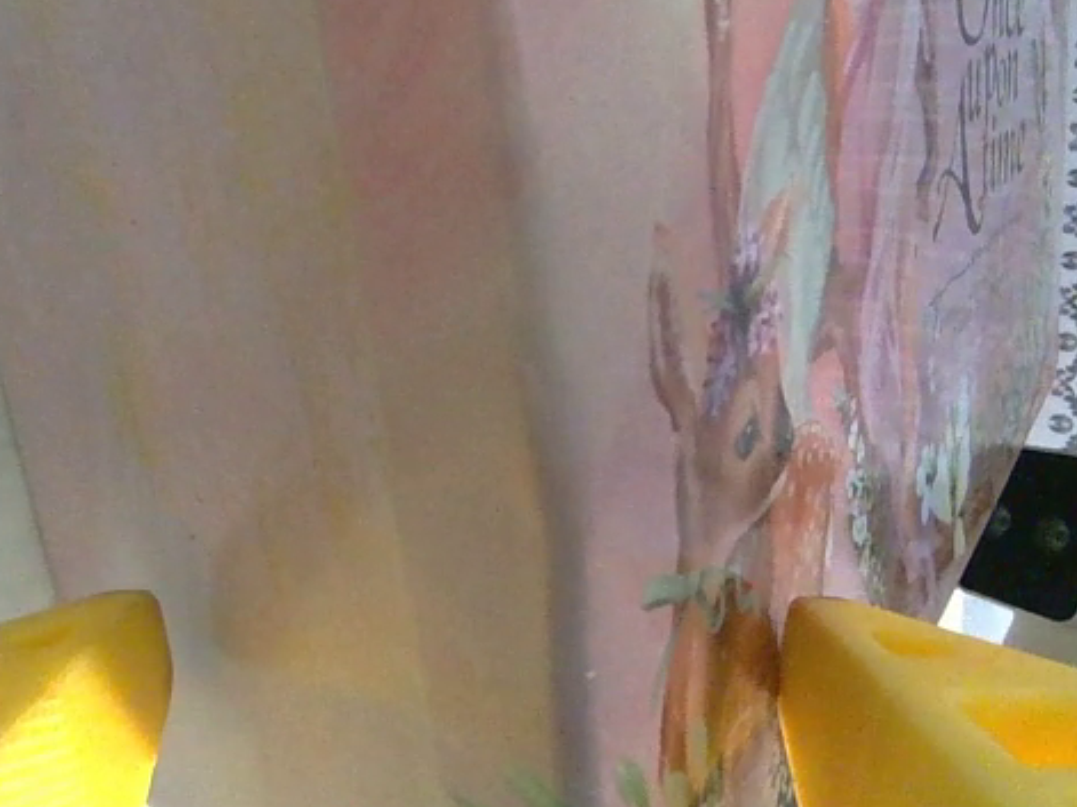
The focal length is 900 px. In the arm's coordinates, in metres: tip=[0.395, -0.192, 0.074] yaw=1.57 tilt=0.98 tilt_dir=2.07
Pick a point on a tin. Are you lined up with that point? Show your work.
Tin: pixel (433, 216)
Where the gripper would land, going straight down: (470, 642)
Offset right in the picture ≈ -0.022 m
Offset up in the picture ≈ 0.043 m
Picture right, in the arm's axes = (cos(yaw), sin(yaw)) = (cos(1.57), sin(1.57)) = (0.001, 1.000)
Picture up, in the arm's axes = (-sin(yaw), cos(yaw)) = (-1.000, 0.001)
Move = offset right · picture right + offset up · picture up = -0.022 · (0.001, 1.000) + 0.043 · (-1.000, 0.001) = (-0.043, -0.022) m
Target = tip + move = (0.395, -0.192) + (-0.043, -0.022) = (0.352, -0.214) m
Distance to move = √((-0.043)² + (-0.022)²) = 0.048 m
Lined up (within 0.02 m)? 0.048 ≥ 0.02, so no
